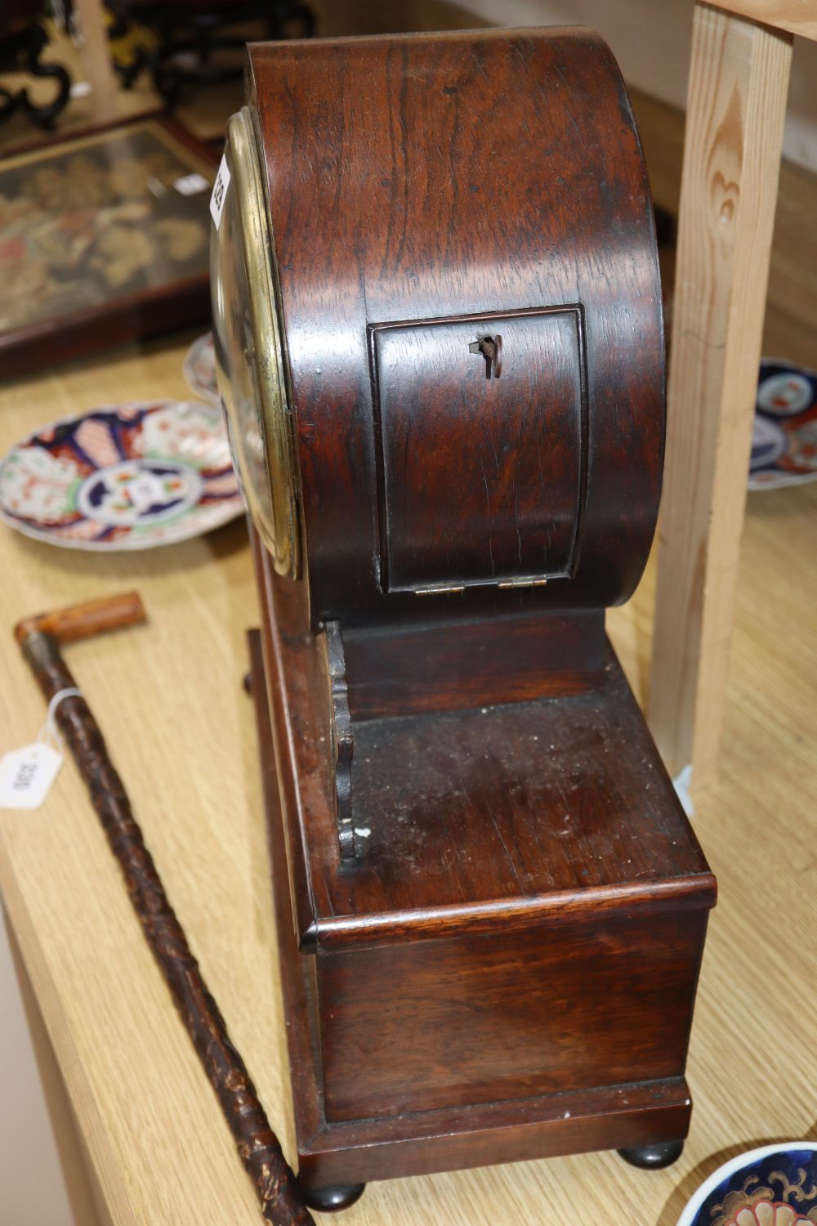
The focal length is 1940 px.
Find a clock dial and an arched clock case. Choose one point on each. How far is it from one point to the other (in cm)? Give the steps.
Clock dial: pixel (255, 353), depth: about 69.0 cm
Arched clock case: pixel (452, 596), depth: about 71.2 cm
Difference across the image: about 11.1 cm
Depth difference = 71.2 - 69.0 = 2.2 cm
Distance = sqrt(difference across the image^2 + depth difference^2) = sqrt(11.1^2 + 2.2^2) = 11.3 cm
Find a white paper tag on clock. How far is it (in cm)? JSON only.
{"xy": [220, 191], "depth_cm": 73.1}
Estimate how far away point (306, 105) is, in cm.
67.3
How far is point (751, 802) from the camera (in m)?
0.914
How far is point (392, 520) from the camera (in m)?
0.684
